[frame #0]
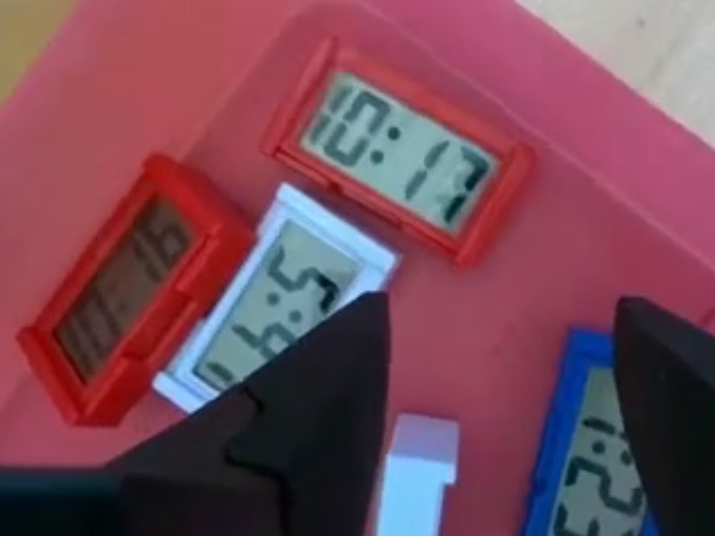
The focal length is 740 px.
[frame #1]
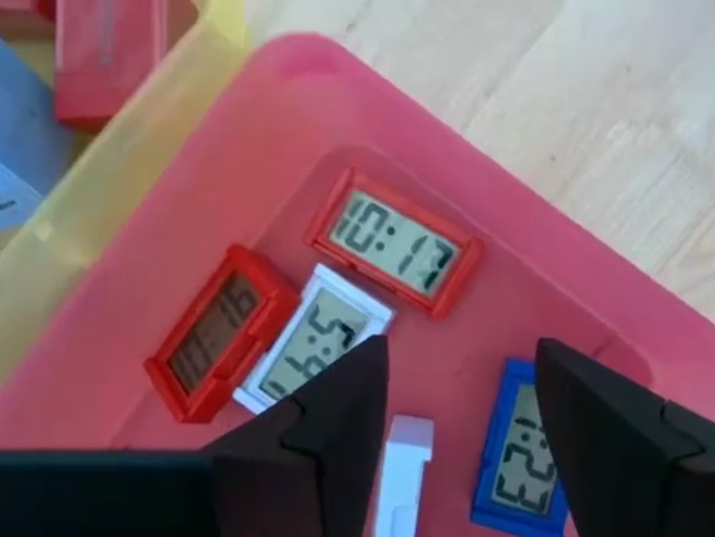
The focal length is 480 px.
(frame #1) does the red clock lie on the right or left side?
left
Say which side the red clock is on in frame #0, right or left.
left
